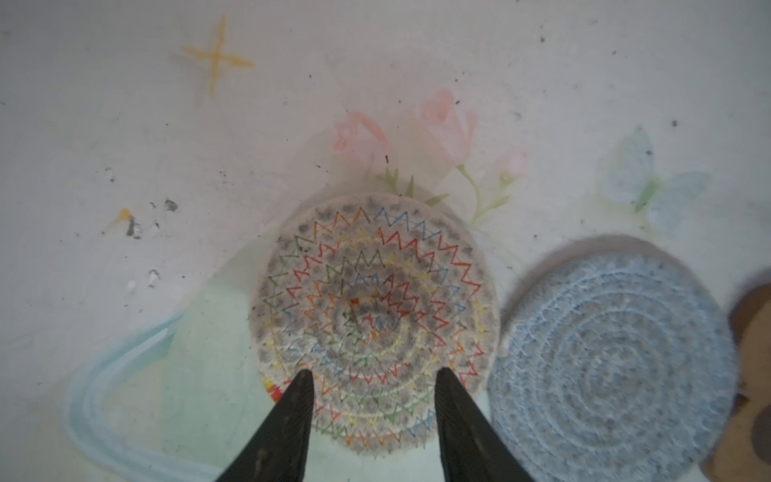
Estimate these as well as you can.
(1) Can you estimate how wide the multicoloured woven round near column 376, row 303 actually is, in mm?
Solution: 106 millimeters
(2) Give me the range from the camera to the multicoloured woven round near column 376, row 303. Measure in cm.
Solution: About 11.6 centimeters from the camera.
